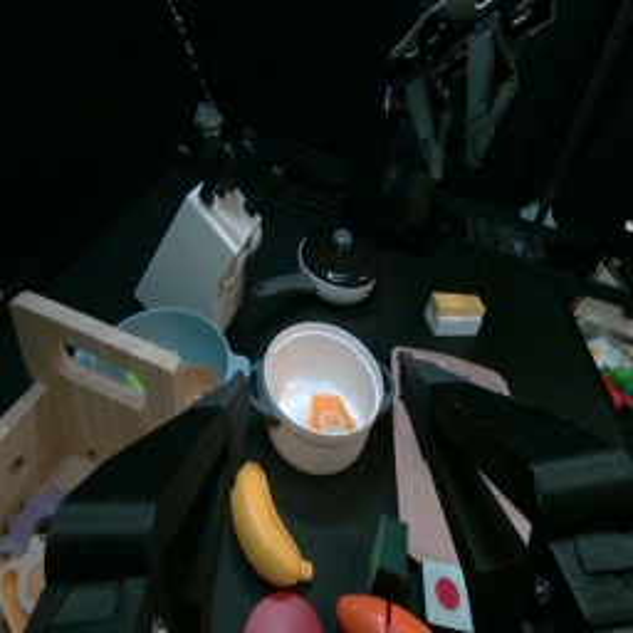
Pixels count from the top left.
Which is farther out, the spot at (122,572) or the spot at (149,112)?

the spot at (149,112)

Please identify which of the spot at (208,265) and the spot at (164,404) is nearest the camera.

the spot at (164,404)

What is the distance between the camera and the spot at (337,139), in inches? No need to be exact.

32 inches

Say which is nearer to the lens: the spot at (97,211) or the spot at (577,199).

the spot at (97,211)

